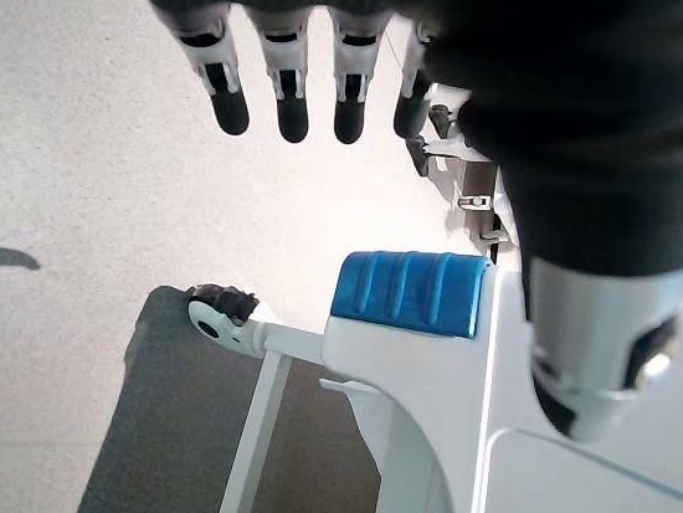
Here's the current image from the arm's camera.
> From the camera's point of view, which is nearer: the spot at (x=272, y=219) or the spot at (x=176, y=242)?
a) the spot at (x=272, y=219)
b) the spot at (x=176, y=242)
b
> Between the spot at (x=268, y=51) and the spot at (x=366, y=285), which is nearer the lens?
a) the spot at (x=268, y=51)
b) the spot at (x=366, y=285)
a
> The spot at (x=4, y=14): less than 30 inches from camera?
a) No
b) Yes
b
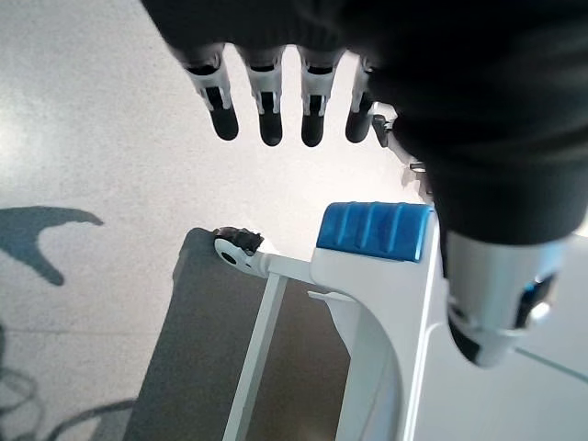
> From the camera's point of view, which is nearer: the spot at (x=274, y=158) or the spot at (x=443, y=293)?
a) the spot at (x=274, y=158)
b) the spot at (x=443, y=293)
b
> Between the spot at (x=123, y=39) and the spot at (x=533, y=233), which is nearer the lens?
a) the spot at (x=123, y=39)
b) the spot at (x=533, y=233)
b
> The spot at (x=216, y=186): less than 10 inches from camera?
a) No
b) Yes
a
